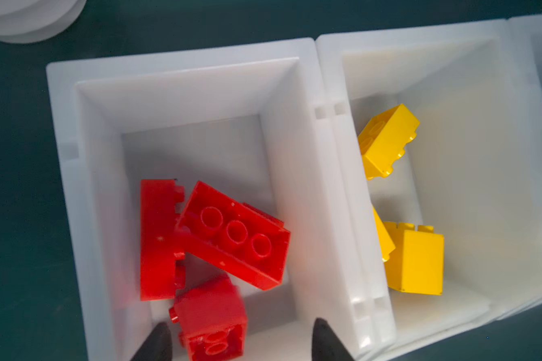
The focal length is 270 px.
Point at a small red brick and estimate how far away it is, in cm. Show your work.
Pixel: (211, 323)
Opposite edges: (179, 336), (245, 309)
Apparent size = √((245 − 179)² + (336 − 309)²) = 71 px
Real size ≈ 3.7 cm
Distance from the camera = focal length × real size / apparent size = 270 × 3.7 / 71 = 14.1 cm
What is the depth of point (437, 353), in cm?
21.6
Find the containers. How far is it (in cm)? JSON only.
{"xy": [180, 61], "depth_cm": 12.3}
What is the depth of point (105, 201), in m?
0.125
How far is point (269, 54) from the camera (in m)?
0.131
